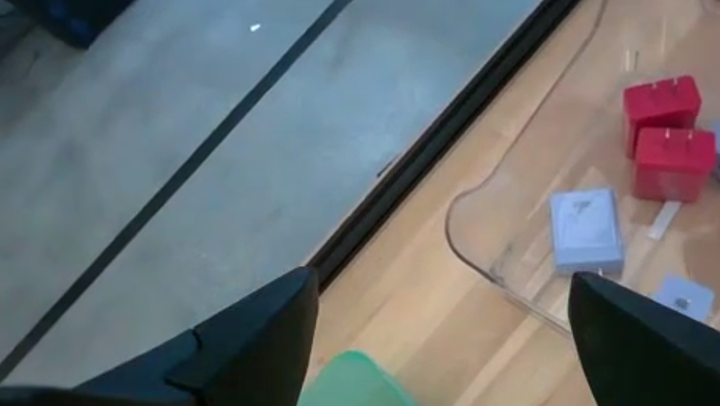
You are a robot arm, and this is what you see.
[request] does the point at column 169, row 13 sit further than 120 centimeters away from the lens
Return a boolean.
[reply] True
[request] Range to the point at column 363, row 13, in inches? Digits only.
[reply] 72.5
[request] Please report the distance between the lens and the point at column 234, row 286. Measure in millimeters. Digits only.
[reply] 1557
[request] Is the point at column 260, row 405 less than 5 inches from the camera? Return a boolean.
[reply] True
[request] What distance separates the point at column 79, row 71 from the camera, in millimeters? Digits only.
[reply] 2426
